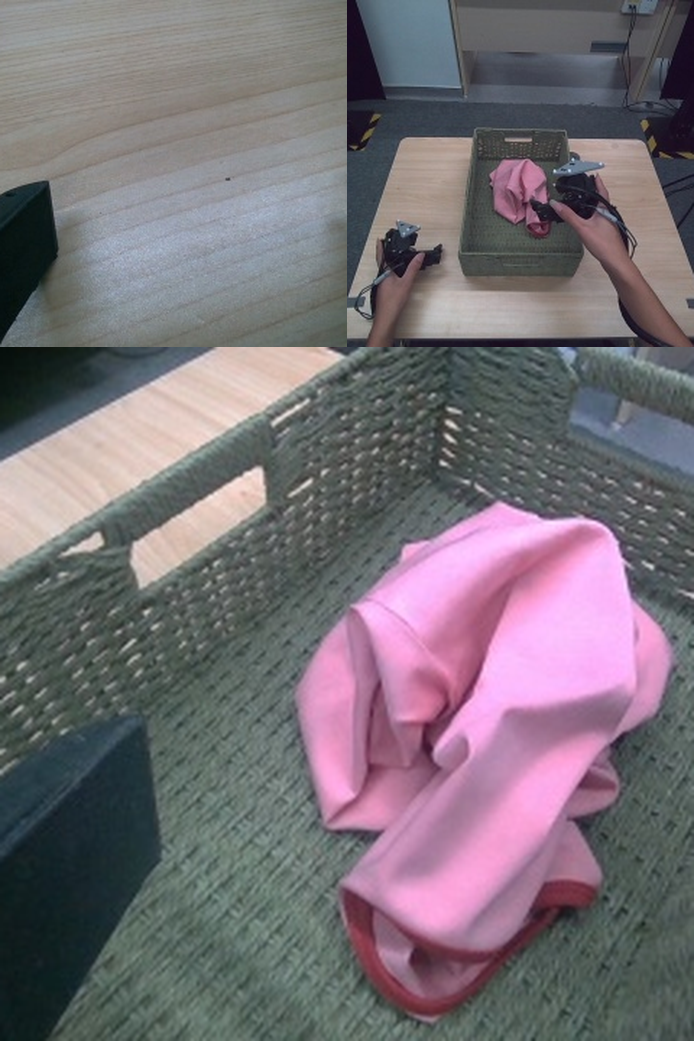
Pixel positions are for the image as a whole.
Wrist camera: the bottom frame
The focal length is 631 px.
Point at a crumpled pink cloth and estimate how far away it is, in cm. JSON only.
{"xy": [492, 724], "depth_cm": 21.1}
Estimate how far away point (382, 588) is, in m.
0.239
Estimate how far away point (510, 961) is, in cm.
25.4
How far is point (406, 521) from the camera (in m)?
0.402
